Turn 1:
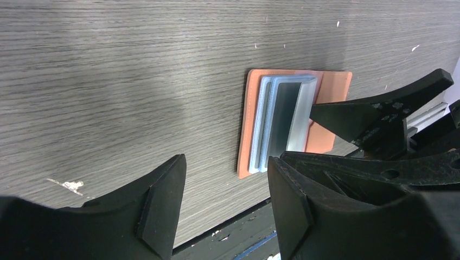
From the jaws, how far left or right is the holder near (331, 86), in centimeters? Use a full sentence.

To be in line with the holder near (331, 86), the fingertips should slide 11.8 centimeters to the right.

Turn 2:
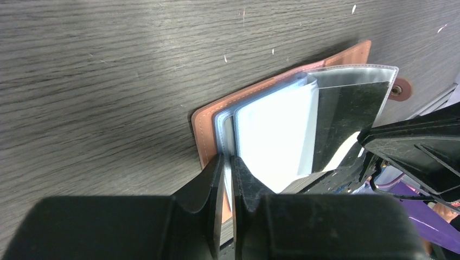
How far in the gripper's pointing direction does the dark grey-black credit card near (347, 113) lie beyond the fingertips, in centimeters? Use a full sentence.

The dark grey-black credit card near (347, 113) lies ahead of the gripper tips, along the gripper axis, by 3.6 centimeters.

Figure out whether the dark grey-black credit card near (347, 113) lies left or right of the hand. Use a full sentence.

Relative to the end effector, the dark grey-black credit card near (347, 113) falls on the right.

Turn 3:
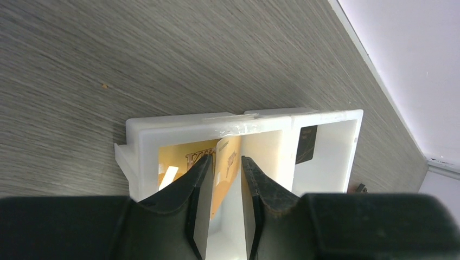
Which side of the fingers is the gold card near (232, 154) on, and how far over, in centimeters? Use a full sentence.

The lateral shift required before the jaws line up with the gold card near (232, 154) is 0.6 centimeters to the right.

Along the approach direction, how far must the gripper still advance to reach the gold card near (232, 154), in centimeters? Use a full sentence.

The approach depth from the fingertips to the gold card near (232, 154) is about 3.8 centimeters.

